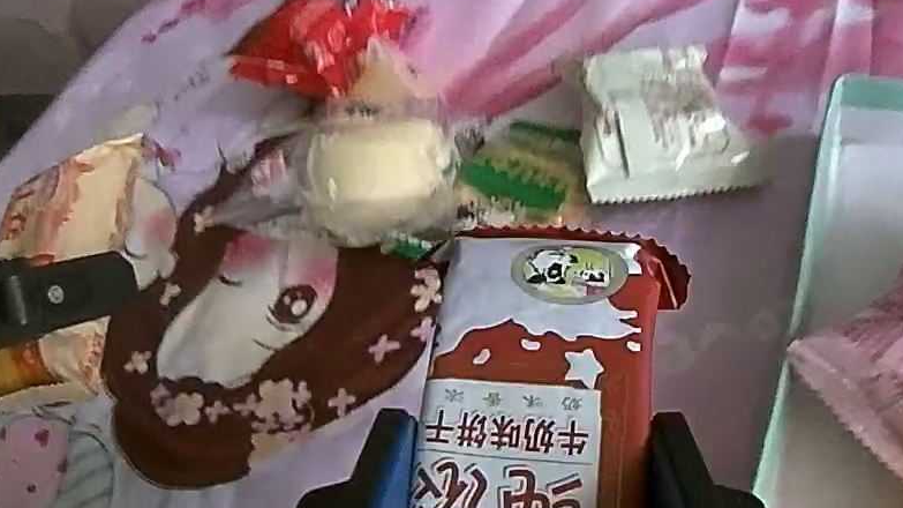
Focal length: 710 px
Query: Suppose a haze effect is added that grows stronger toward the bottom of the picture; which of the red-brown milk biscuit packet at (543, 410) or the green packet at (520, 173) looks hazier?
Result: the red-brown milk biscuit packet
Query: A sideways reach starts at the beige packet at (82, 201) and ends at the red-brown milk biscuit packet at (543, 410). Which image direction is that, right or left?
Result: right
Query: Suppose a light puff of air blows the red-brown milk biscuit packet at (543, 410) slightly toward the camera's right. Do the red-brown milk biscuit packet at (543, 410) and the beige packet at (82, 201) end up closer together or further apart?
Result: further apart
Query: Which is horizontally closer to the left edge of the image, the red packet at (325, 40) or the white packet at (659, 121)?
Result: the red packet
